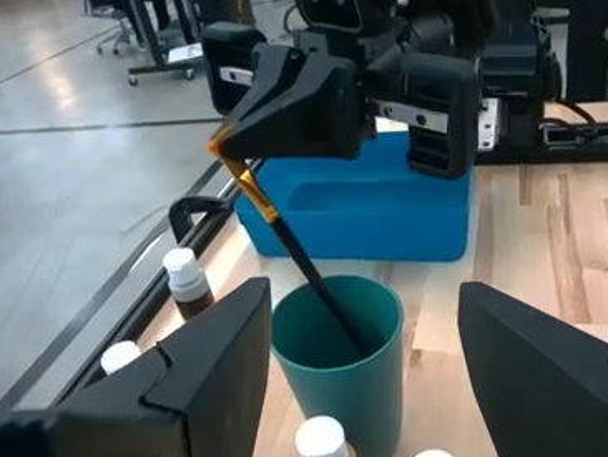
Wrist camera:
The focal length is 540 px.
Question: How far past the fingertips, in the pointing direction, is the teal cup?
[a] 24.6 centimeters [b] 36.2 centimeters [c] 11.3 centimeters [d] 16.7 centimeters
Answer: [d]

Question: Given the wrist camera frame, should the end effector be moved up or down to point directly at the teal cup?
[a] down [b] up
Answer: [a]

